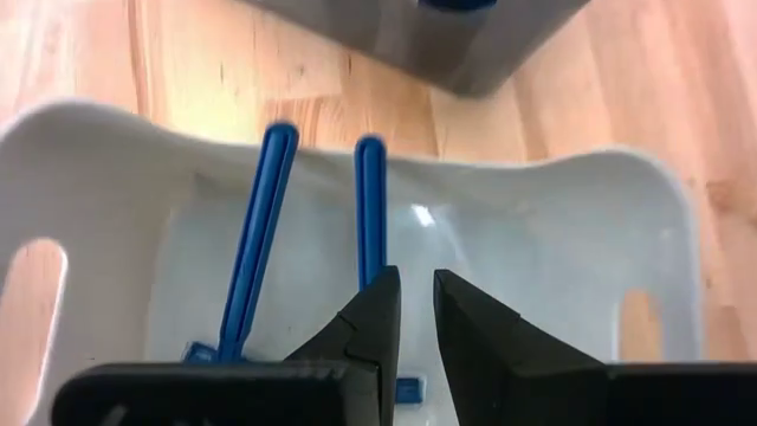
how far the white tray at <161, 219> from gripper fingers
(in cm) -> 12.9
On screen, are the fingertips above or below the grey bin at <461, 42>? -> below
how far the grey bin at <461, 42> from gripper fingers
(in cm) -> 9.8
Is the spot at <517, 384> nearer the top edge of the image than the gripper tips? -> no
